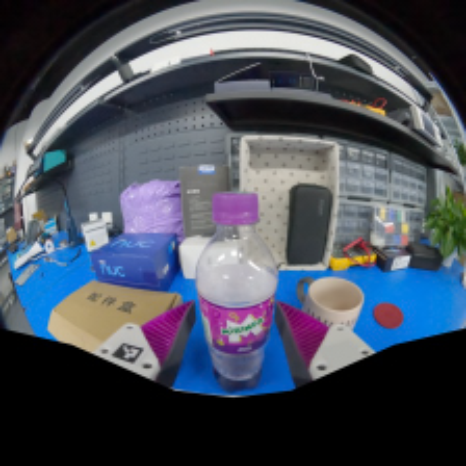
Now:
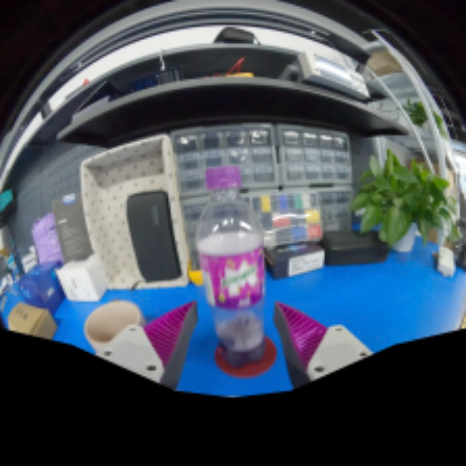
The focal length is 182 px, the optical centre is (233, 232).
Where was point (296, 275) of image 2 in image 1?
[394, 270]
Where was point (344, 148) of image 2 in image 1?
[422, 179]
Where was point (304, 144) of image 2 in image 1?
[403, 172]
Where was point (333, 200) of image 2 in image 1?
[413, 218]
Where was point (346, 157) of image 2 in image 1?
[423, 186]
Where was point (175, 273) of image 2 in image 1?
[317, 259]
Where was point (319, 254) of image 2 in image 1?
[407, 258]
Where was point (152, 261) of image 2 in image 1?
[305, 246]
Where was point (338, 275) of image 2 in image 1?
[415, 274]
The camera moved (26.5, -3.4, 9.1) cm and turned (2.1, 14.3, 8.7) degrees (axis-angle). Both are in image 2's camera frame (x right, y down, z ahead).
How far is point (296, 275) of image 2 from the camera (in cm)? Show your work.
Same point in image 1: (394, 270)
Lens distortion: too large to triangulate
Estimated depth ≈ 41.0 cm
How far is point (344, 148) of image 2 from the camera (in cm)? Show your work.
Same point in image 1: (422, 179)
Lens distortion: too large to triangulate
Estimated depth ≈ 47.0 cm
